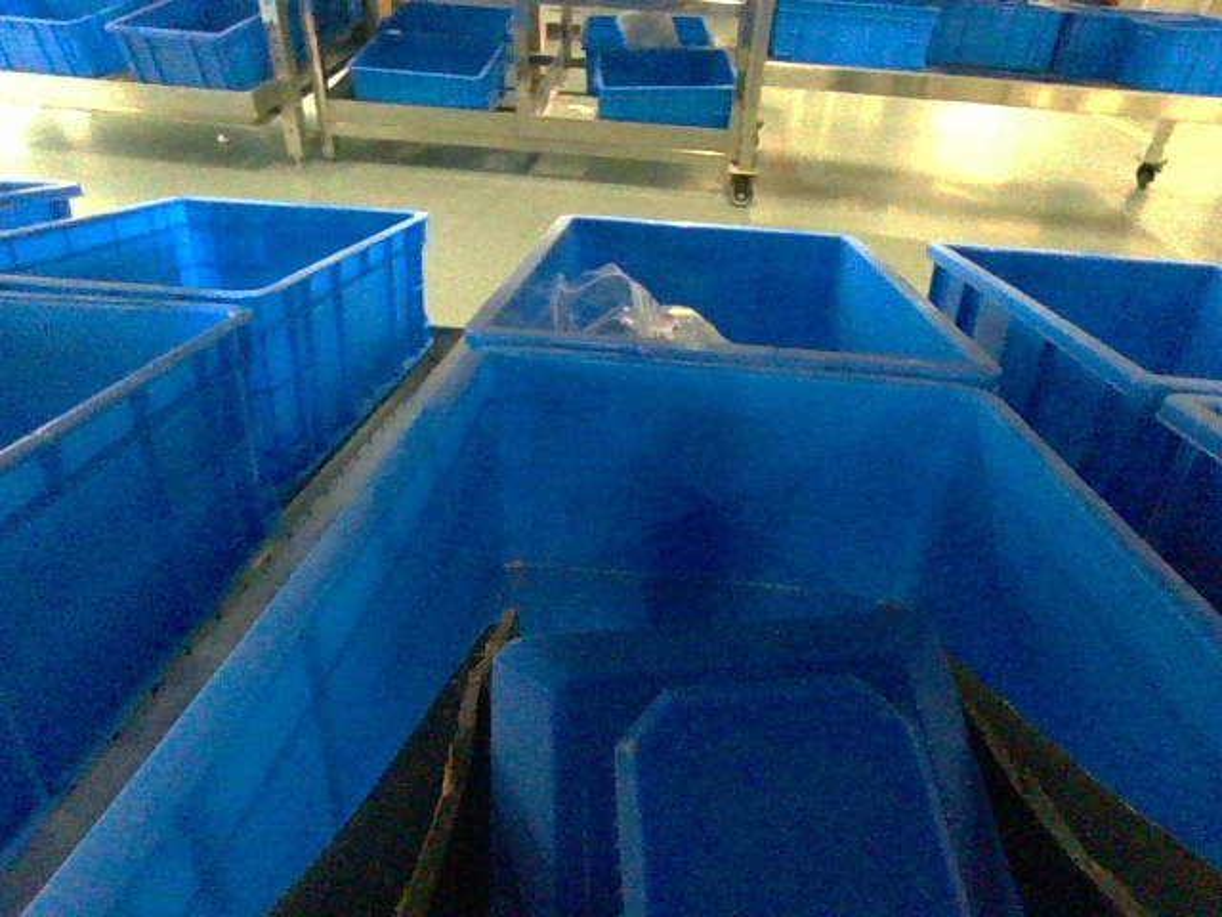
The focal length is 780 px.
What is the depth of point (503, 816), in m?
0.069
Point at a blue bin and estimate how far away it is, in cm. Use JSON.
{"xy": [860, 325], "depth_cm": 77.0}
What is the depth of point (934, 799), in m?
0.068
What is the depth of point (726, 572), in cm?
52.6
